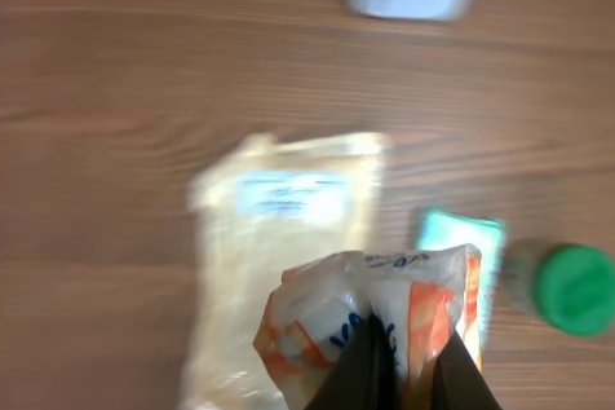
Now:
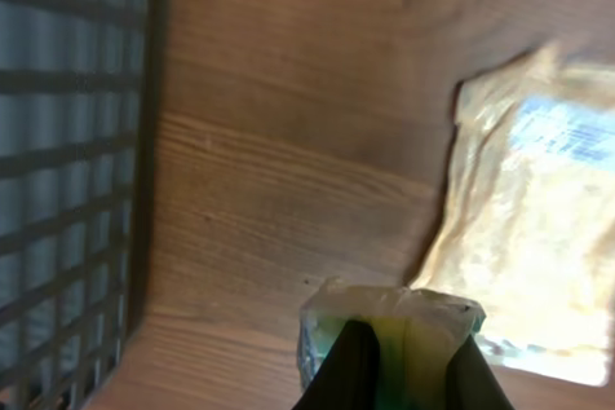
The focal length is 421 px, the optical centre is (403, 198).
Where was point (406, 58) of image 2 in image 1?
[154, 166]
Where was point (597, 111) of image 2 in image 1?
[310, 171]
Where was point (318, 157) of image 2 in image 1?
[86, 269]
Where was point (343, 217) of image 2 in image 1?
[122, 321]
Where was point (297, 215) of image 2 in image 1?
[73, 331]
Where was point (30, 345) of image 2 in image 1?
out of view
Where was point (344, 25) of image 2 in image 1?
[93, 150]
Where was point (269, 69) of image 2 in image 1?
[24, 200]
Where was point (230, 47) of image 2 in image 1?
out of view
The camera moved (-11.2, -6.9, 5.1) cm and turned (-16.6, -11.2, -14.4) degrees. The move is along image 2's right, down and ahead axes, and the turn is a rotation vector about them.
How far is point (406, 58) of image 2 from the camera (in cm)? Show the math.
In image 1: (154, 166)
Lens distortion: small
With the camera's turn undone = (154, 166) rotated by (16.6, 11.2, 14.4) degrees = (269, -6)
Parallax in x = 269 - 406 = -137 px
Pixels from centre = 269 - 403 = -134 px
Depth = (focal length * move right - pixels from centre * move ahead) / parallax = (421 * (-11.2) - (-134) * 5.1) / (-137) = (-4715.2 - (-683.4)) / (-137) = -4031.8 / (-137) = 29.4 cm
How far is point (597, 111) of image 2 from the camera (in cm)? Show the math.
In image 1: (310, 171)
Lens distortion: small
With the camera's turn undone = (310, 171) rotated by (16.6, 11.2, 14.4) degrees = (416, 32)
Parallax in x = 416 - 597 = -181 px
Pixels from centre = 416 - 403 = 13 px
Depth = (focal length * move right - pixels from centre * move ahead) / parallax = (421 * (-11.2) - 13 * 5.1) / (-181) = (-4715.2 - 66.3) / (-181) = -4781.5 / (-181) = 26.4 cm
